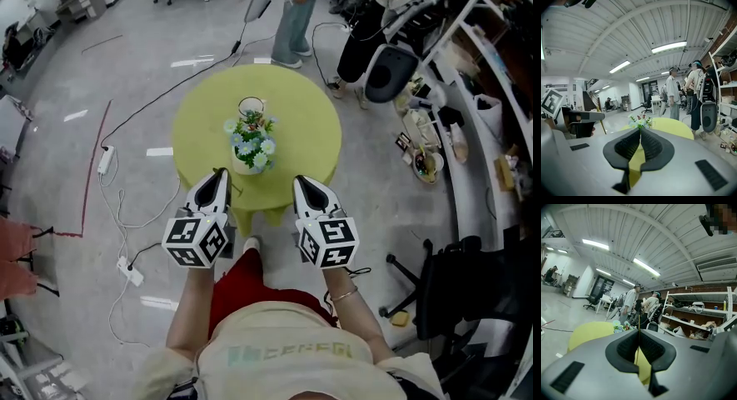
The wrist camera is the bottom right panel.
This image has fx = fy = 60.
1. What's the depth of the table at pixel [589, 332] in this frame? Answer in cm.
About 33 cm.
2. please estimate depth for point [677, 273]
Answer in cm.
Close to 232 cm.
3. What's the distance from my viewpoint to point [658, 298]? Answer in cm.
150 cm from the camera.
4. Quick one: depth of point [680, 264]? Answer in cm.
164 cm, roughly.
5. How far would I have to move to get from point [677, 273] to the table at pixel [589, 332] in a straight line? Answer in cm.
Roughly 339 cm in a straight line.
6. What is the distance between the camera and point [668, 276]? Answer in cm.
Approximately 283 cm.
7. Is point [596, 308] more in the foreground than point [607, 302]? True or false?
False
